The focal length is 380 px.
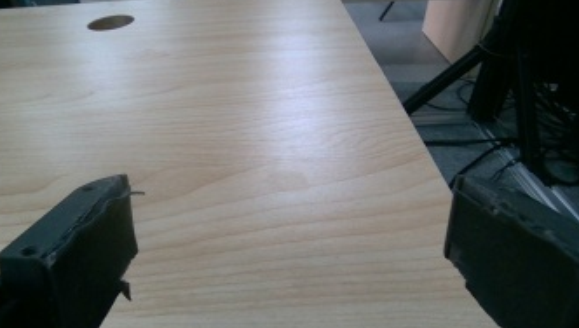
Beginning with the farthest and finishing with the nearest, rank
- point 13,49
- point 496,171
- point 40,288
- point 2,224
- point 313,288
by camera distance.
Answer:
point 496,171, point 13,49, point 2,224, point 313,288, point 40,288

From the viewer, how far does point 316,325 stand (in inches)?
5.22

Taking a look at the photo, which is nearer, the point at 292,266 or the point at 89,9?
the point at 292,266

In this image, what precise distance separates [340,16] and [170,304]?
0.33 metres

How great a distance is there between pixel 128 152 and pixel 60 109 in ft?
0.28

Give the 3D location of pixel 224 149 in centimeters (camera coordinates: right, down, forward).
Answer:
(-3.8, -0.8, 21.4)

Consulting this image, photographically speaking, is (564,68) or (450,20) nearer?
(564,68)

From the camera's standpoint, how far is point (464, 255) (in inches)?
3.45

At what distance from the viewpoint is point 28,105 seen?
258 mm

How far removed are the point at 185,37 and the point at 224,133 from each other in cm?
17.3

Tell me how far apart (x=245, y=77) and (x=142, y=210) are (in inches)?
5.69

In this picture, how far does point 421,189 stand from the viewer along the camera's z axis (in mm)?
188

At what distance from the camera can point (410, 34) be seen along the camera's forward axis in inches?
82.86

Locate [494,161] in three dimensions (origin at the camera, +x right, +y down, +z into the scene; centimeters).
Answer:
(62.7, -0.7, 121.6)

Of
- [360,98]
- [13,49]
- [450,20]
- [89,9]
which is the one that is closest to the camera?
[360,98]

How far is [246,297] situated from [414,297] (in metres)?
0.06

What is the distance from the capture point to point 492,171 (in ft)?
3.86

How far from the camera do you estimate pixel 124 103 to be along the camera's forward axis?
0.843 feet

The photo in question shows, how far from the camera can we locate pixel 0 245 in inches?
6.24

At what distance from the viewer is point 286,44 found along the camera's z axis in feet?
1.10

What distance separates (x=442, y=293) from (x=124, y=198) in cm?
11.8

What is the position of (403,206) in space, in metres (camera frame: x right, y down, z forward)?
(0.052, 0.020, 0.178)

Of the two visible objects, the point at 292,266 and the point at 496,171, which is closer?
the point at 292,266
